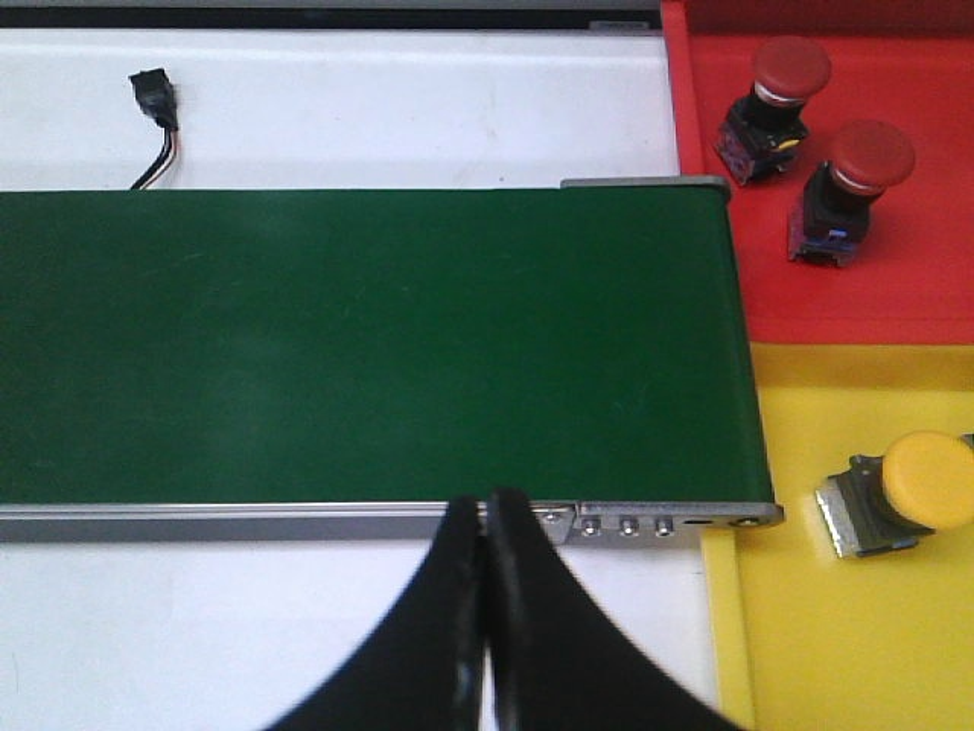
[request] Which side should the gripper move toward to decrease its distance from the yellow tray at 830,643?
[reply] Right.
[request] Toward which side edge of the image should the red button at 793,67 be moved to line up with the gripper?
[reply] Left.
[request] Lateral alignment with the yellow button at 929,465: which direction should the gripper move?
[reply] Right.
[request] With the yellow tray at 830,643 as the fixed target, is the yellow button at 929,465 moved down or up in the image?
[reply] Down.
